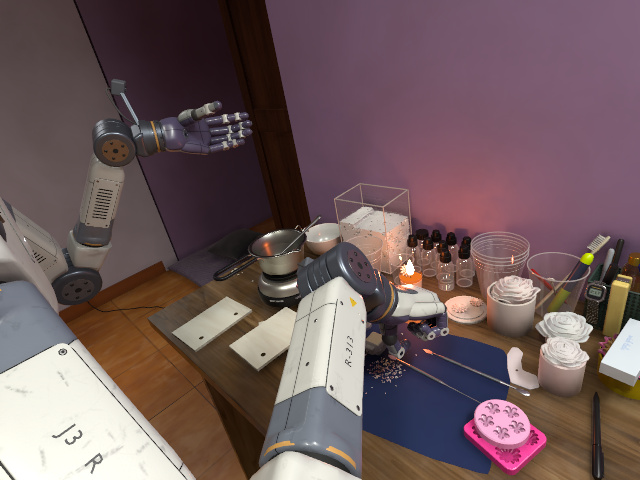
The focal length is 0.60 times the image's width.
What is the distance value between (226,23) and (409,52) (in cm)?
122.1

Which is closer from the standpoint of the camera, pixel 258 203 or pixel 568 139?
pixel 568 139

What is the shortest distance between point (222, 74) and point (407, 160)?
2.247 m

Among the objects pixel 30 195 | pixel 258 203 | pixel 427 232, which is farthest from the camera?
pixel 258 203

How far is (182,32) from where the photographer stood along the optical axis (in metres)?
2.439

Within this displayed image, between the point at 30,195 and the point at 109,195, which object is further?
the point at 30,195

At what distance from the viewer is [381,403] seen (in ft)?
1.903

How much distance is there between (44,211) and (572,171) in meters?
2.453

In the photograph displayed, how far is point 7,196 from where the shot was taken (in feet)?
6.652

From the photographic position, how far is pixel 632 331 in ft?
1.749

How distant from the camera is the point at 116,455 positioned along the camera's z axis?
7.92 inches

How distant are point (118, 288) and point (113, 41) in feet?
4.809

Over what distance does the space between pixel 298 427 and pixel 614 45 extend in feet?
2.001

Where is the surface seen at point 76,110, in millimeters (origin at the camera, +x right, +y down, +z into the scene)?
(-1337, -711, 2150)

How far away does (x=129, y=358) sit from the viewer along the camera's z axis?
77.05 inches

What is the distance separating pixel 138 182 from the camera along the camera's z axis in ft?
8.067

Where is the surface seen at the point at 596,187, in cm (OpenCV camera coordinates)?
(42.7, -8.1, 60.5)

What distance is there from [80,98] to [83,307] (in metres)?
1.221

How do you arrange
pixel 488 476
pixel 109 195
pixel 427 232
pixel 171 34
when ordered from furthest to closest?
pixel 171 34, pixel 427 232, pixel 109 195, pixel 488 476

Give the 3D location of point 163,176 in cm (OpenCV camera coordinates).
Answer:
(-102.3, -41.5, 255.8)

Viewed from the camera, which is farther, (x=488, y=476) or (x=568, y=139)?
(x=568, y=139)

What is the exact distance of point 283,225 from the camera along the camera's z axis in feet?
6.787

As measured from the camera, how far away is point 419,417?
0.549 m
